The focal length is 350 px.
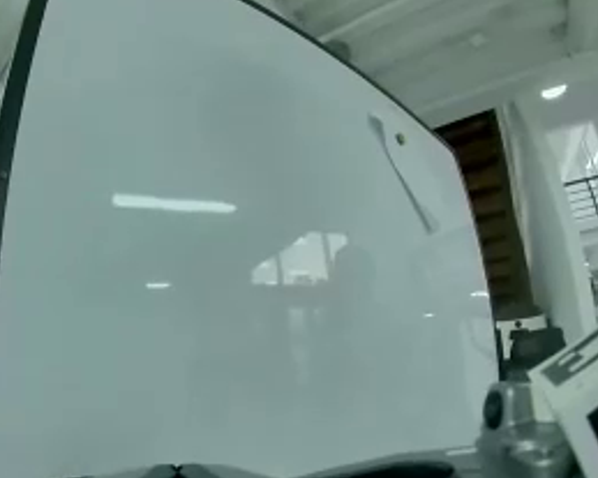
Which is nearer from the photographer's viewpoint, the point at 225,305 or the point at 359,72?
the point at 225,305

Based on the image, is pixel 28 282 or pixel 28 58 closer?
pixel 28 282

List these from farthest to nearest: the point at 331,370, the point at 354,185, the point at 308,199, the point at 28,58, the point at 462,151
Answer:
the point at 462,151 → the point at 354,185 → the point at 308,199 → the point at 331,370 → the point at 28,58

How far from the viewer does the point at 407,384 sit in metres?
0.555

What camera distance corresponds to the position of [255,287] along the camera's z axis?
367mm

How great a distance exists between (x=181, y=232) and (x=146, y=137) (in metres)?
0.104

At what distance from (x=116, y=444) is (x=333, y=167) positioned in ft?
1.556

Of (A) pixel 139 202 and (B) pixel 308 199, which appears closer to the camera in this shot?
(A) pixel 139 202

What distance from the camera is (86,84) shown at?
0.286 m

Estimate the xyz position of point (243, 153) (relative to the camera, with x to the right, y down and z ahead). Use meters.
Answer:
(-0.062, -0.103, 0.417)

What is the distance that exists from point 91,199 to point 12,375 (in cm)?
15.8

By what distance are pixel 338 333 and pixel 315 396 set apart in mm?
89

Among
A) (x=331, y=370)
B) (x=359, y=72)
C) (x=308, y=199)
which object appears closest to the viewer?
(x=331, y=370)

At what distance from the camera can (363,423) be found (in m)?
0.448

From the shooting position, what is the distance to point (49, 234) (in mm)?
221

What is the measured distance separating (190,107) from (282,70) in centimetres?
23.0

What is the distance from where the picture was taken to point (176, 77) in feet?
1.241

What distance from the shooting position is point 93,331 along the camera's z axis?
22.6 centimetres

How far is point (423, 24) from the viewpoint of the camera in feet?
6.035

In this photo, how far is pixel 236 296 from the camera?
0.345 m

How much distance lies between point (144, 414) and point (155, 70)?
362 mm

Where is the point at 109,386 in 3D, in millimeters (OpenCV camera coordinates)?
(-139, 114, 223)

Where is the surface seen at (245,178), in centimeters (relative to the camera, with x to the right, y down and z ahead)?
(-5.9, -7.0, 40.6)
